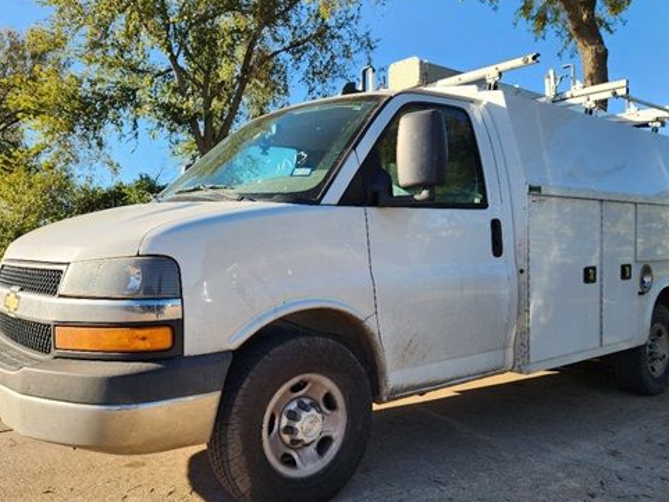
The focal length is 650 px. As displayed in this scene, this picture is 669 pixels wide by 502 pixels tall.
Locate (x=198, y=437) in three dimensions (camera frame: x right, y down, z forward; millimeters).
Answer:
(-592, 810, 2818)

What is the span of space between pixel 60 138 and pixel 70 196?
5.73 feet

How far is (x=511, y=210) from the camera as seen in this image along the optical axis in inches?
164

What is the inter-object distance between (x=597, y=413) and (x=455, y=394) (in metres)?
1.18

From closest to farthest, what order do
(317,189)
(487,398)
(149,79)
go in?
(317,189) < (487,398) < (149,79)

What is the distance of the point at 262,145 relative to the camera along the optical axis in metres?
4.03

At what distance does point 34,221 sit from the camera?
18966 millimetres

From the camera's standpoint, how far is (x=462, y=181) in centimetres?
398

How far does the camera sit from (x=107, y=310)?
8.83 ft

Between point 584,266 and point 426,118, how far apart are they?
82.3 inches

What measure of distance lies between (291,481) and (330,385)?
49cm

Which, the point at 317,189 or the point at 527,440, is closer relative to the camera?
the point at 317,189

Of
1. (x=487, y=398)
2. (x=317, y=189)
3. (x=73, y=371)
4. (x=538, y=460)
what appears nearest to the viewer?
(x=73, y=371)

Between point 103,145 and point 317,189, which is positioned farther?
point 103,145

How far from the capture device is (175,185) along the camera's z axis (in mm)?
4203

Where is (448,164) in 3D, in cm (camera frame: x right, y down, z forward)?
(67, -50, 380)

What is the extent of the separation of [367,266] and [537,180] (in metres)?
1.63

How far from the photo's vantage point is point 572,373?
665cm

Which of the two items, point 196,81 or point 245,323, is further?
point 196,81

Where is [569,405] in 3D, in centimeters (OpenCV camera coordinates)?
(198, 130, 544)

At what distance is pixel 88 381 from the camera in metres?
2.63

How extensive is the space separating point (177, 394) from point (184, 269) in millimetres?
524

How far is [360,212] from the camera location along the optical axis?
3.40 m
